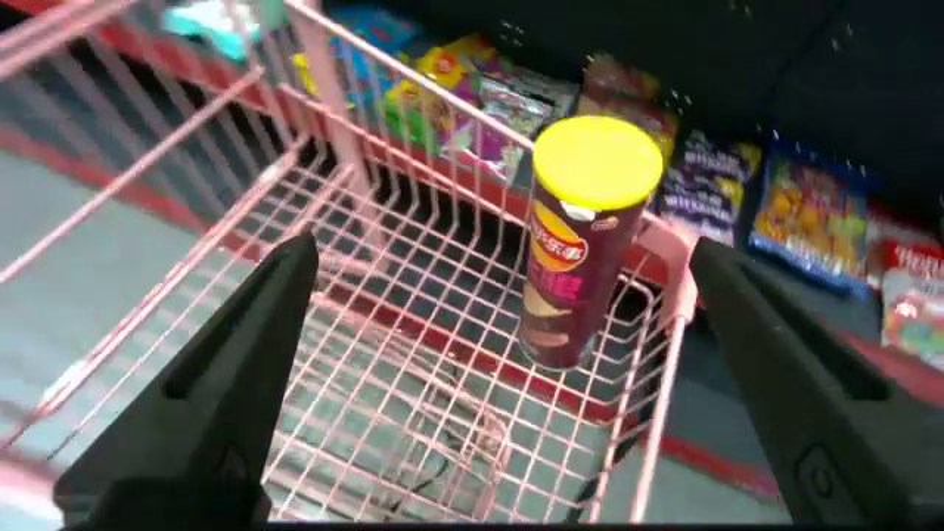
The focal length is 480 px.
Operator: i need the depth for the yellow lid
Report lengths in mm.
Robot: Roughly 262 millimetres
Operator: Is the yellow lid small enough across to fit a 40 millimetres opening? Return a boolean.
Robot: False
